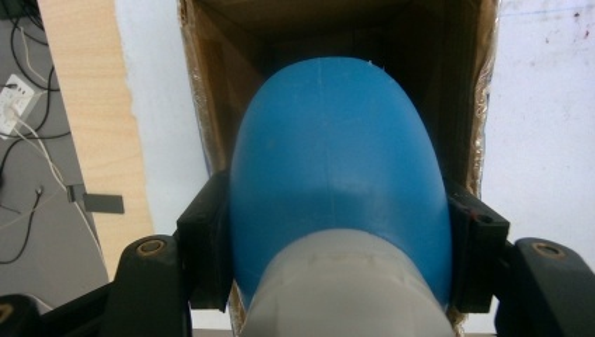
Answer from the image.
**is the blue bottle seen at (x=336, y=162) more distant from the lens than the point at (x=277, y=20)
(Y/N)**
N

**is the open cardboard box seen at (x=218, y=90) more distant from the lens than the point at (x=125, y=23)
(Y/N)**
N

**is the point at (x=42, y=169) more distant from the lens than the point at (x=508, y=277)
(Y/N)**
Y

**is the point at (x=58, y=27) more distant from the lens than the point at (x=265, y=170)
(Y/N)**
Y

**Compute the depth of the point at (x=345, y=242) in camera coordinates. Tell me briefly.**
It's about 6cm away.

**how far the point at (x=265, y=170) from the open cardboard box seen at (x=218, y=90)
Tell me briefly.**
About 6cm.

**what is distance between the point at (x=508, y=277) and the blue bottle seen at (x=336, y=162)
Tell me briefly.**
Around 5cm, point to point.

